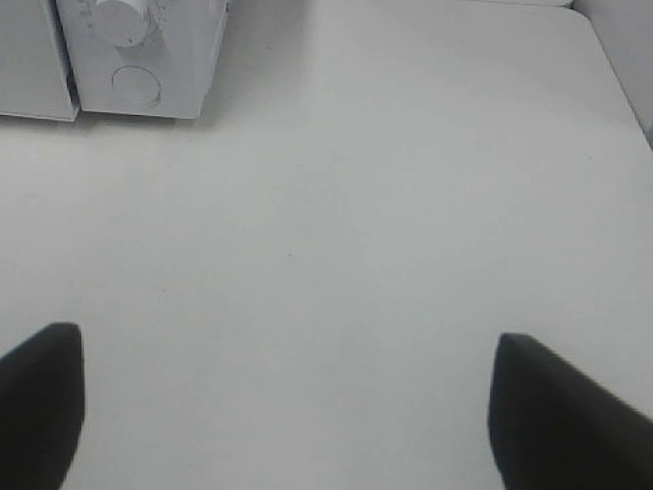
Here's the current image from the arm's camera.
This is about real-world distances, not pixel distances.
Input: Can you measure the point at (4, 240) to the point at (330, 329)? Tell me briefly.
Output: Looks like 22.1 cm.
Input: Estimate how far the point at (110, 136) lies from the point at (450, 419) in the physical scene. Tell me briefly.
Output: Approximately 32.2 cm.
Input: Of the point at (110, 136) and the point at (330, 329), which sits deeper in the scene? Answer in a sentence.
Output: The point at (110, 136) sits farther back.
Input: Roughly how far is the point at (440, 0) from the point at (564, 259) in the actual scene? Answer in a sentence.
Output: It's about 33.5 cm.
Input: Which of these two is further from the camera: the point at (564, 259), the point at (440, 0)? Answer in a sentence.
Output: The point at (440, 0) is more distant.
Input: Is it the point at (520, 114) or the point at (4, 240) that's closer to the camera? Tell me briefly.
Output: Looks like the point at (4, 240).
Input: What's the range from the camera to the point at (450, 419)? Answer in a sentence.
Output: That's 37.8 cm.
